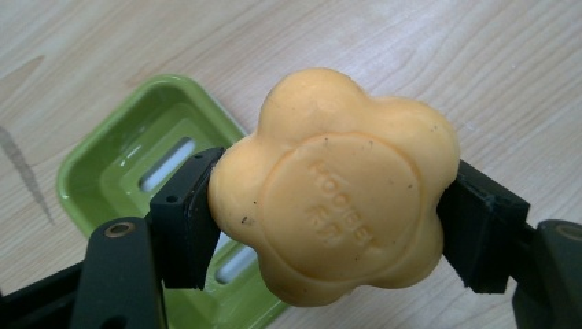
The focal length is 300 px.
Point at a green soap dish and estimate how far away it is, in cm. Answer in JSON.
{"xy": [168, 114], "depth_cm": 16.8}
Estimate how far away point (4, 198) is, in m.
0.196
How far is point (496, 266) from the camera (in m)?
0.067
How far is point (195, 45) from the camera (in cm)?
18.8
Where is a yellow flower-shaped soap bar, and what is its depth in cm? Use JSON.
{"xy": [328, 185], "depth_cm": 6.1}
